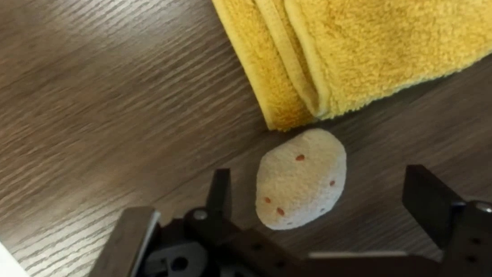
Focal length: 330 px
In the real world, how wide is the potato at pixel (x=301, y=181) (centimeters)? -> 5.2 centimeters
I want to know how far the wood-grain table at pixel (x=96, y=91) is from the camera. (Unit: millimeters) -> 173 millimeters
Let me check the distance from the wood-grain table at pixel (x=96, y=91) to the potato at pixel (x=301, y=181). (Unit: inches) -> 4.6 inches
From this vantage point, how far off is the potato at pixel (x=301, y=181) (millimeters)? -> 156 millimeters
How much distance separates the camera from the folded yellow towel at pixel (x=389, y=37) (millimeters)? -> 155 millimeters
